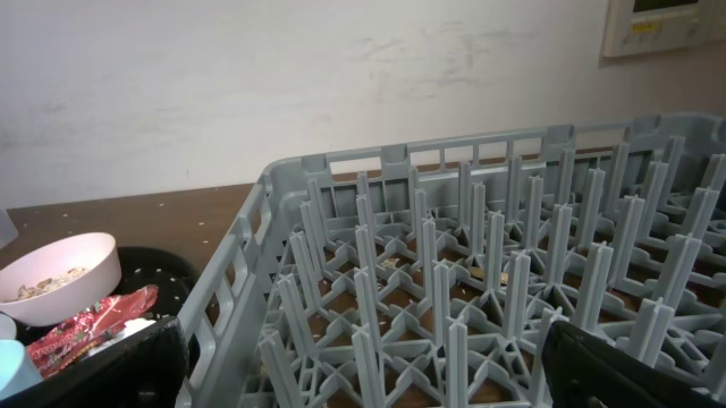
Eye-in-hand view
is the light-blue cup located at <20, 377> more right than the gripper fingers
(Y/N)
N.
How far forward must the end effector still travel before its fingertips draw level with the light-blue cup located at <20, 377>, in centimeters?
8 cm.
